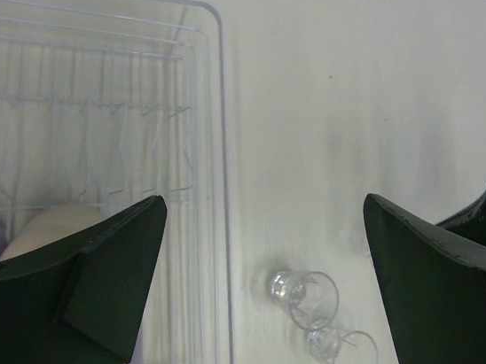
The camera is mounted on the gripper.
* **jaw tip to the dish rack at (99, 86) distance:** 323mm
